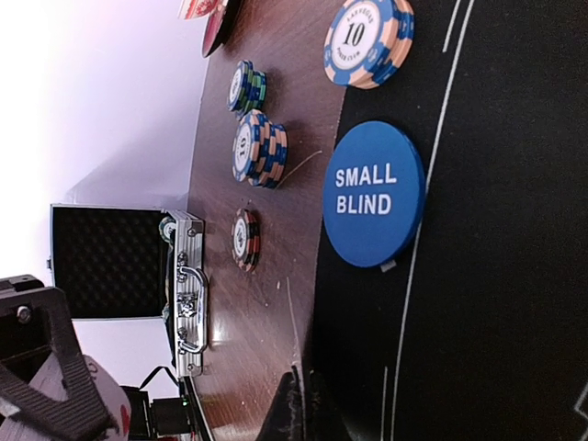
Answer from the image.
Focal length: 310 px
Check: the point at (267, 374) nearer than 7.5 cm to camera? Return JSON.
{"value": false}
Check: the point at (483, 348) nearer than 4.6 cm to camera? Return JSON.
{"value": false}
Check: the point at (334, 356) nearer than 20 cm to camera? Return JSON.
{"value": true}
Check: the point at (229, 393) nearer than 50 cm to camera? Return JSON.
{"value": true}
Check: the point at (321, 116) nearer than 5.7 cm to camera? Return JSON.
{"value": false}
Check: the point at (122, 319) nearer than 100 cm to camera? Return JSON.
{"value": true}
